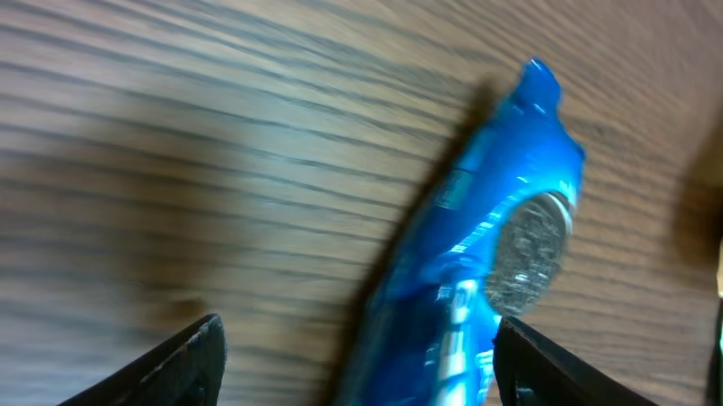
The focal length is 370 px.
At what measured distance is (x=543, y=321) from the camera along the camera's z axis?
175 millimetres

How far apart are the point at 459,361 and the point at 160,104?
0.119m

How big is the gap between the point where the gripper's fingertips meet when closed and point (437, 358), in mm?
34

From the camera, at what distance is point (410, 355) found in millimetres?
115

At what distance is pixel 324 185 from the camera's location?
128 millimetres

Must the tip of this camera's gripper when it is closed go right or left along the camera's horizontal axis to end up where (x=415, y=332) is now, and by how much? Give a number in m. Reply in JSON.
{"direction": "right", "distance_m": 0.018}

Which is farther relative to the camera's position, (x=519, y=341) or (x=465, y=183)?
(x=465, y=183)

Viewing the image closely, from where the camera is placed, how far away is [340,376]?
0.133m

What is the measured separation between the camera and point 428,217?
0.131 m

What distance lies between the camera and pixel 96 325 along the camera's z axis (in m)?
0.103

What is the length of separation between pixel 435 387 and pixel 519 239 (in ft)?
0.191

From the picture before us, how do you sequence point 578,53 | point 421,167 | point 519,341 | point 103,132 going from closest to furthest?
point 519,341 < point 103,132 < point 421,167 < point 578,53

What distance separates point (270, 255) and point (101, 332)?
0.052m

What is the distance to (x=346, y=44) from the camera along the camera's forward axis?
12.8cm

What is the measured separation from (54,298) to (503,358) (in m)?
0.119

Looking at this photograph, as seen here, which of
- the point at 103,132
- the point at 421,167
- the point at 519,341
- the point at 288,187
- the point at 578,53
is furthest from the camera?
the point at 578,53

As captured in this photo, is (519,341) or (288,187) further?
(288,187)

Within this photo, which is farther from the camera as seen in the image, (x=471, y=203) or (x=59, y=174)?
(x=471, y=203)

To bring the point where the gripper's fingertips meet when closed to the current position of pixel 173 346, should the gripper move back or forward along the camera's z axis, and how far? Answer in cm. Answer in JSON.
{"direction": "back", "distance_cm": 2.0}

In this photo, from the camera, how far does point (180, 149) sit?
109 mm

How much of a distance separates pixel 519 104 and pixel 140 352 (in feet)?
0.491

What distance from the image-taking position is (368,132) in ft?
0.438

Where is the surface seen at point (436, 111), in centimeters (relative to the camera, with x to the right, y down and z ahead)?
(3.1, -3.6, 14.5)

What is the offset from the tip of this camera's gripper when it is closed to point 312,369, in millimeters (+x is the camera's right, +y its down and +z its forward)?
(-16, 25, 34)

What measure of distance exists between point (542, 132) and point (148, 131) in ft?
0.428

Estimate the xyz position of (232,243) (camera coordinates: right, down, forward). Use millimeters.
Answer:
(-40, 13, 116)

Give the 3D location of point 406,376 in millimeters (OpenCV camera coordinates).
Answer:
(15, 54, 113)
